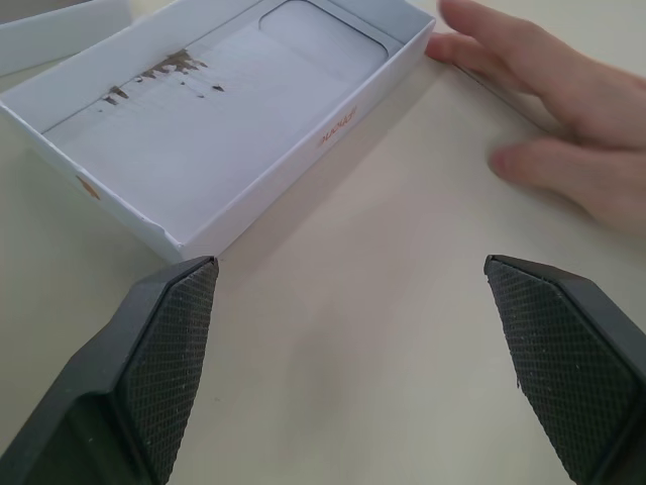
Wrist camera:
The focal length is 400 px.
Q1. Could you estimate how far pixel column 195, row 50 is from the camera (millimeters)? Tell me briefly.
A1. I'd estimate 221 mm.

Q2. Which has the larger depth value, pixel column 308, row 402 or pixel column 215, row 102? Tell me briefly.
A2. Pixel column 215, row 102, it's more distant.

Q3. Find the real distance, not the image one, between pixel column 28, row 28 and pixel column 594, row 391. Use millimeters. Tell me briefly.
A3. approx 247 mm

